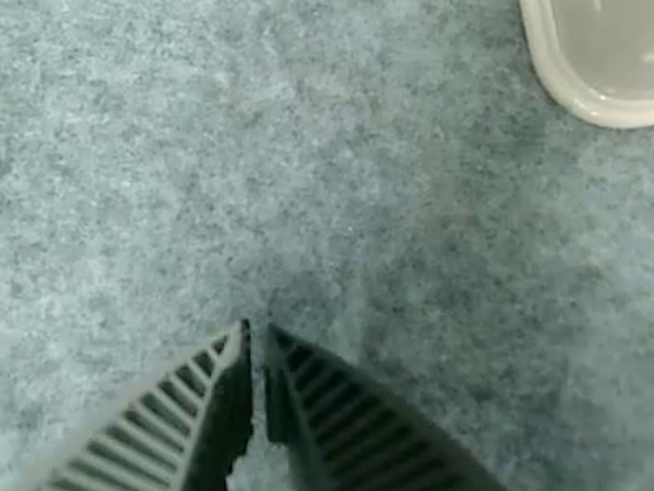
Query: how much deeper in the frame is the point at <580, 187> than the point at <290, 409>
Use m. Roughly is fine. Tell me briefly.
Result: Approximately 0.04 m.
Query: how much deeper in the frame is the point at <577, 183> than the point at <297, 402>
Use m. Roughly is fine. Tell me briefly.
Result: Approximately 0.04 m.
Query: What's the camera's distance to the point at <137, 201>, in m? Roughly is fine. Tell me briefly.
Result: Roughly 0.15 m.
